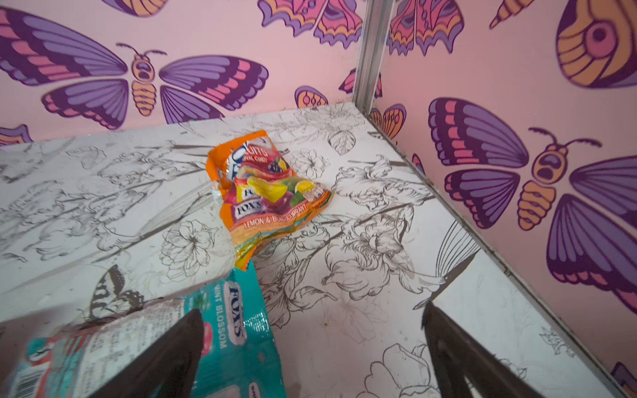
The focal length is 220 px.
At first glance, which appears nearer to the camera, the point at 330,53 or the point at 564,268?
the point at 564,268

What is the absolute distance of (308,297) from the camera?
200 millimetres

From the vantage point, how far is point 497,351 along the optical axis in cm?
17.8

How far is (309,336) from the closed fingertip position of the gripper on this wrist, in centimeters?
10.2

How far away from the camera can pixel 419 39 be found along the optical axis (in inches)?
13.51

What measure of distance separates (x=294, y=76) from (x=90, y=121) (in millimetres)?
358

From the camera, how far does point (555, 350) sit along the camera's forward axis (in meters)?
0.179

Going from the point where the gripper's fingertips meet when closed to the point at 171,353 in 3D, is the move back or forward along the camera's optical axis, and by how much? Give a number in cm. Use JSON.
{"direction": "back", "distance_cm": 2.0}

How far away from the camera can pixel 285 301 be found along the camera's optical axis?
0.647 feet

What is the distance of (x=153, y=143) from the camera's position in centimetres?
34.5

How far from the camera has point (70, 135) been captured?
372mm

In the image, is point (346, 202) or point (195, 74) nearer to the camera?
point (346, 202)

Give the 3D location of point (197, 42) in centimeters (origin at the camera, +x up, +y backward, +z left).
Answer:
(22.6, -35.5, 18.3)

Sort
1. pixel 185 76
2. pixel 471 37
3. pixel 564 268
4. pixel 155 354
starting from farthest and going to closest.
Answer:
pixel 185 76 > pixel 471 37 > pixel 564 268 > pixel 155 354

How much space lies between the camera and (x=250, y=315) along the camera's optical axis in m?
0.164

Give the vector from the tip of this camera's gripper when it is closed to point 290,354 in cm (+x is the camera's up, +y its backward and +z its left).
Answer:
(-6.3, -7.6, 1.8)

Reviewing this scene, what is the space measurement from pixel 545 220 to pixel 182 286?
0.365 metres

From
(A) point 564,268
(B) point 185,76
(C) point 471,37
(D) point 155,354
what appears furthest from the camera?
(B) point 185,76

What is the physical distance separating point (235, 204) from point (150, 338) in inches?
4.12

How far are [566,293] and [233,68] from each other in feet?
1.725

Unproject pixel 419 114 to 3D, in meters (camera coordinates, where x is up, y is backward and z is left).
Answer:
(0.125, -0.374, -0.177)

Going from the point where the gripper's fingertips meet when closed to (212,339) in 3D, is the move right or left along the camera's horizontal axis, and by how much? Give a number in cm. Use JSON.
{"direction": "left", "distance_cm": 6.5}

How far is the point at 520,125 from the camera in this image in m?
0.239

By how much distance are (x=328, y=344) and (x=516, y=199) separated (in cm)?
25.6

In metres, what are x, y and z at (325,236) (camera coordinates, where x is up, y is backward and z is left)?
(-0.042, -0.245, -0.014)

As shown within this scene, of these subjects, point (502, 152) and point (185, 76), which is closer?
point (502, 152)

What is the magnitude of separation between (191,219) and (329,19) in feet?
1.258
